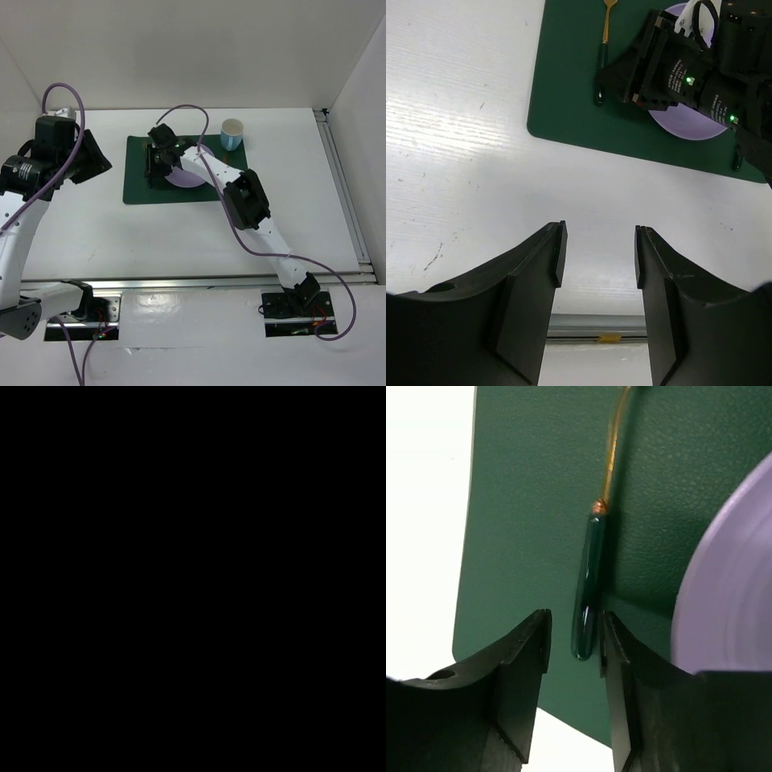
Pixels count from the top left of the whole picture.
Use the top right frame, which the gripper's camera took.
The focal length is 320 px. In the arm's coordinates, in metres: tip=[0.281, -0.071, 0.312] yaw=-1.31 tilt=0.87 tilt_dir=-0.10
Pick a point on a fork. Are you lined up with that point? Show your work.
Fork: at (604, 48)
Spot straight below the gripper: (521, 190)
Gap right in the image ≈ 0.113 m
Gap up in the image ≈ 0.196 m
Image right, in the arm's axes = (cos(yaw), sin(yaw)) = (cos(-1.31), sin(-1.31)) = (0.258, -0.966)
Image up, in the arm's axes = (-sin(yaw), cos(yaw)) = (0.966, 0.258)
Move = gap right × image right + gap up × image up = 0.113 × (0.258, -0.966) + 0.196 × (0.966, 0.258) = (0.218, -0.059) m
Goal = tip + move = (0.281, -0.071) + (0.218, -0.059) = (0.499, -0.130) m
Length of the move = √(0.218² + (-0.059)²) = 0.226 m
Lined up (within 0.02 m)? 0.226 ≥ 0.02, so no
